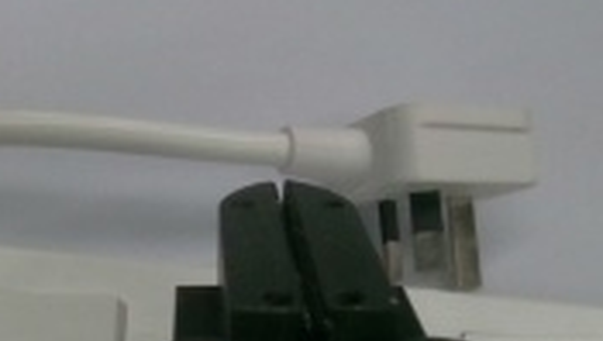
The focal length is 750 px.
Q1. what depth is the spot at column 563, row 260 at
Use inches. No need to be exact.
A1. The depth is 7 inches.

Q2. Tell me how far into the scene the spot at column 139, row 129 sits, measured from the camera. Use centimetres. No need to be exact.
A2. That's 14 centimetres.

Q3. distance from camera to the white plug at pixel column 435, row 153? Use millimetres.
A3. That's 151 millimetres.

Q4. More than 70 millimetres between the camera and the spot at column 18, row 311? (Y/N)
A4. Y

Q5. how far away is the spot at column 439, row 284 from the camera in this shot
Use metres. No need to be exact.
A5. The spot at column 439, row 284 sits about 0.16 metres away.

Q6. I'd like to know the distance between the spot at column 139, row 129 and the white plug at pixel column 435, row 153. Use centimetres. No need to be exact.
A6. ~6 centimetres

